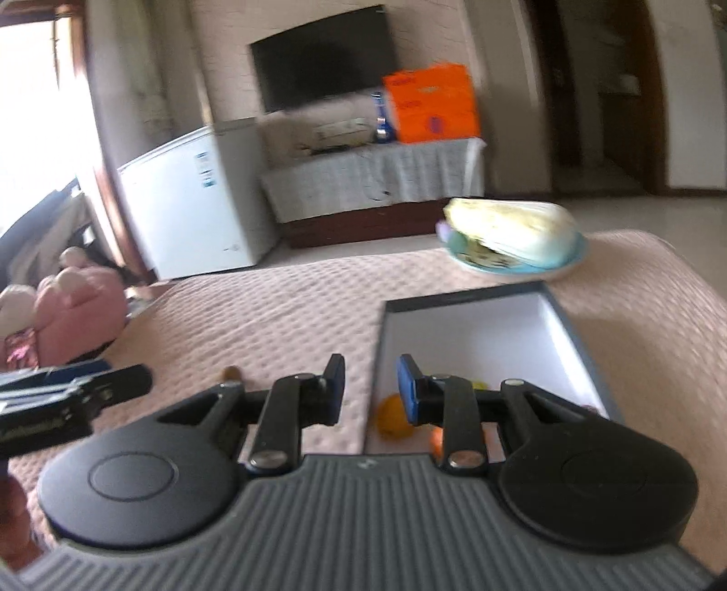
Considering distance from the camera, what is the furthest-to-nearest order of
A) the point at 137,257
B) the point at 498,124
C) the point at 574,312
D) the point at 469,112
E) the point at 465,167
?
the point at 137,257
the point at 498,124
the point at 465,167
the point at 469,112
the point at 574,312

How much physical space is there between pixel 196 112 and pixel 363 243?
162.8 centimetres

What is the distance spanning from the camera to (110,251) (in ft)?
6.230

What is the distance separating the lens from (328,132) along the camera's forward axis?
2.028 metres

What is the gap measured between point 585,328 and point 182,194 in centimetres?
198.4

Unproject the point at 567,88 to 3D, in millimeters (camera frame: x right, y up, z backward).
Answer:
(1879, 1805, -2403)

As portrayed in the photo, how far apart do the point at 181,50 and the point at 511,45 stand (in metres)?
2.304

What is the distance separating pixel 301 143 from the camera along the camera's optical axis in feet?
6.856

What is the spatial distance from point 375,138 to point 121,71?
6.724 ft

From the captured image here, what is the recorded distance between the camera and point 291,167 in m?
1.763

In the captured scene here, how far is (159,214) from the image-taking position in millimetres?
1777

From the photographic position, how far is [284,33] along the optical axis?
1661mm

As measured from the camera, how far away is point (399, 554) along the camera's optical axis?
1.37 inches

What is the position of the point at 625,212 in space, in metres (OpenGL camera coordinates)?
(1.655, 0.436, -1.678)

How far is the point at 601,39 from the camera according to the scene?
201.1cm

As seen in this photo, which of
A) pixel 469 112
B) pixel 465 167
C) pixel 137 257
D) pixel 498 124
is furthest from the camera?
pixel 137 257

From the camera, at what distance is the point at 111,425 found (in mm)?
288

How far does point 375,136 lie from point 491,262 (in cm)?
164.2

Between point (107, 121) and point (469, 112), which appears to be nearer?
point (469, 112)

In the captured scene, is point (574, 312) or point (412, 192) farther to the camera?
point (412, 192)

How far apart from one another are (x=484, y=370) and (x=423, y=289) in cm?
17.1

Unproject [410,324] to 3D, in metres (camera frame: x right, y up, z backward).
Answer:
(0.042, -0.046, -0.342)

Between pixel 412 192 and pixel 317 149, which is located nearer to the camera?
pixel 412 192
